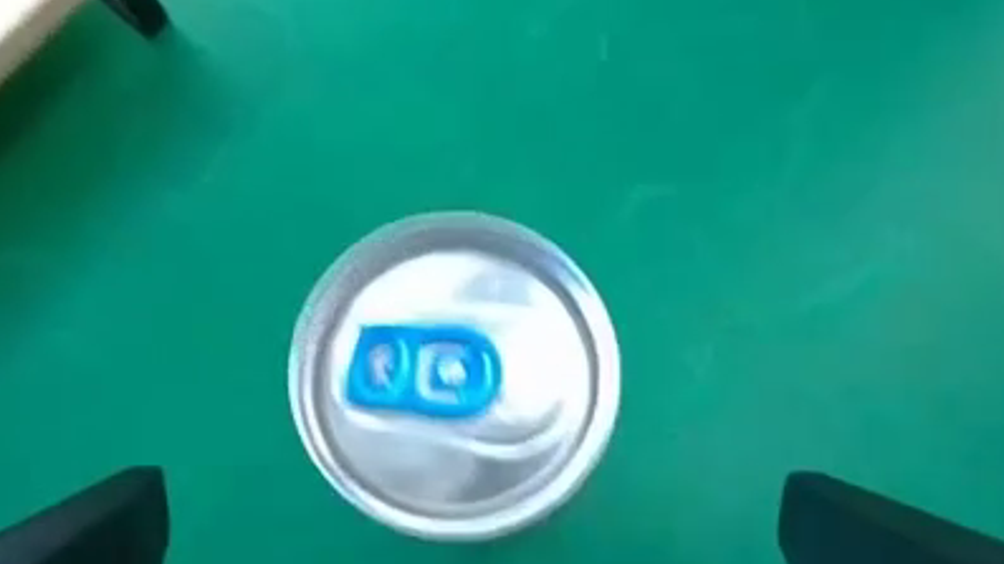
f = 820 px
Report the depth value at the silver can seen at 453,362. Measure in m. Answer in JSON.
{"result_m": 0.131}
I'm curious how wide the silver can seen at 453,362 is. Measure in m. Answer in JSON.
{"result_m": 0.053}
